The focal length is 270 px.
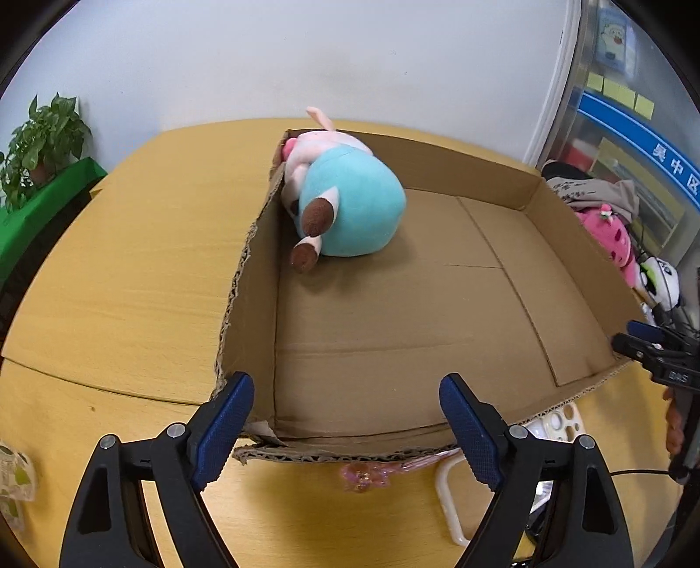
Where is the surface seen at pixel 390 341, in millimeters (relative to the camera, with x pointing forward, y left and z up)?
(201, -34, -31)

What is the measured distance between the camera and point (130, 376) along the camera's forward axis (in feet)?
0.516

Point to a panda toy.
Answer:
[661,280]

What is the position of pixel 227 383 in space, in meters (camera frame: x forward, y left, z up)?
(0.093, 0.046, -0.032)

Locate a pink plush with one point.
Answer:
(613, 240)

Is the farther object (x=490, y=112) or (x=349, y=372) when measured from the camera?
(x=490, y=112)

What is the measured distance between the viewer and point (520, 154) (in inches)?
29.80

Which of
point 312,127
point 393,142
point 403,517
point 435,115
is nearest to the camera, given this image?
point 403,517

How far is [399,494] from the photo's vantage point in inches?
5.44

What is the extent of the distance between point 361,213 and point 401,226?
12.2 cm

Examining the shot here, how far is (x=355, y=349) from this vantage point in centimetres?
19.3

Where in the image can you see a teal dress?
[350, 210]

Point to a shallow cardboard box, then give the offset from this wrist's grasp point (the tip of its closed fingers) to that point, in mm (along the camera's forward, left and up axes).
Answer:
(254, 280), offset (18, 52, 47)

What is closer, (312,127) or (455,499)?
(455,499)

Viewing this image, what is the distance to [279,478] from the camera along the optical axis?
138 millimetres

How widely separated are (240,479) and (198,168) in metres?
0.469

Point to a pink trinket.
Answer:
[363,474]

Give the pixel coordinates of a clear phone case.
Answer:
(556, 420)

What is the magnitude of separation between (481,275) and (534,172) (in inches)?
32.83

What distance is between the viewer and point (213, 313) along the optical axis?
0.679ft

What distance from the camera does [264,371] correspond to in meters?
0.153

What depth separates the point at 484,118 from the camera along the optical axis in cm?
65.7

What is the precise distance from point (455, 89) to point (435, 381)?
857mm
